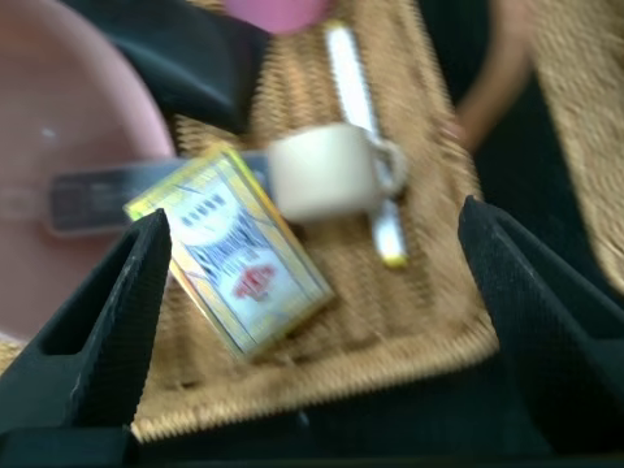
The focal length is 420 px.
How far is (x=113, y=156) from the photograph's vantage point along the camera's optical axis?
234mm

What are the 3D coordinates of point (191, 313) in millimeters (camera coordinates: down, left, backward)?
(46, 69, -237)

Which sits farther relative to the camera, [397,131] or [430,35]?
[430,35]

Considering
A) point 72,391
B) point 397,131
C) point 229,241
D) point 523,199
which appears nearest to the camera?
point 72,391

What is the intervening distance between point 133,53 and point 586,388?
0.242 m

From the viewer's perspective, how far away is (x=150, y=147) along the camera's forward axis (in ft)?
0.768

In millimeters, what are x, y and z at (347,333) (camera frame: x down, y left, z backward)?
(56, -20, -240)

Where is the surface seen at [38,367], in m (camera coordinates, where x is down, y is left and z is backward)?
(0.023, 0.047, -0.069)

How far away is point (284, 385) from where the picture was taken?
177 mm

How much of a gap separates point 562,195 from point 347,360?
177 mm

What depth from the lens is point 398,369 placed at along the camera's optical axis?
17.9 cm

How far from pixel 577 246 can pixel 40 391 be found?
282 millimetres

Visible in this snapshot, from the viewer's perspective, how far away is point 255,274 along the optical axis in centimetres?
21.6

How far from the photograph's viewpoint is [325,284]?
0.225 meters

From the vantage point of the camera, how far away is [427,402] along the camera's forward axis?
0.239 m

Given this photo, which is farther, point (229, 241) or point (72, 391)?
point (229, 241)

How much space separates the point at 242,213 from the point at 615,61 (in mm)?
211

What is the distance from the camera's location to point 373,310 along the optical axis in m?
0.243

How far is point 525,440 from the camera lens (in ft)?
0.776

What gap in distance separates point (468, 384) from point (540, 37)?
0.215 m

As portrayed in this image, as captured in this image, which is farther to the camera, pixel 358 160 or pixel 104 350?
pixel 358 160

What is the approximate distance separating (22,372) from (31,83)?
0.624ft

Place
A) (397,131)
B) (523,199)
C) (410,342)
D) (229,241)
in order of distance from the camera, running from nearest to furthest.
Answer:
1. (410,342)
2. (229,241)
3. (397,131)
4. (523,199)
